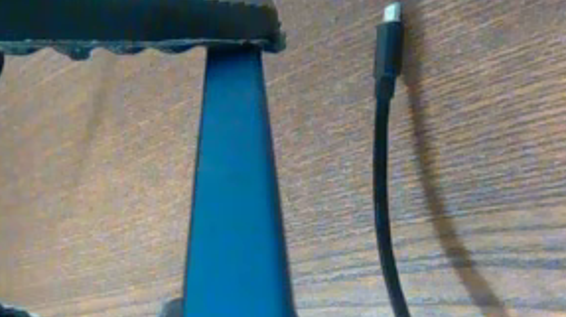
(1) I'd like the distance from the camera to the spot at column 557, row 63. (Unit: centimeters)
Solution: The camera is separated from the spot at column 557, row 63 by 18.0cm.
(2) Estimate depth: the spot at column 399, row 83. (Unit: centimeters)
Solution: The camera is separated from the spot at column 399, row 83 by 21.8cm.
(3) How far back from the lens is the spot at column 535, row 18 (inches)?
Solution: The spot at column 535, row 18 has a depth from the camera of 7.2in.
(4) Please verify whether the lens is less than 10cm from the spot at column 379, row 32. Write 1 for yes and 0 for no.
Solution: 0
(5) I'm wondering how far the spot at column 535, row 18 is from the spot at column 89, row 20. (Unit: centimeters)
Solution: Straight-line distance, the spot at column 89, row 20 to the spot at column 535, row 18: 14.7cm.
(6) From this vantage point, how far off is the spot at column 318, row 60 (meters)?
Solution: Looking through the camera, the spot at column 318, row 60 is about 0.245m away.
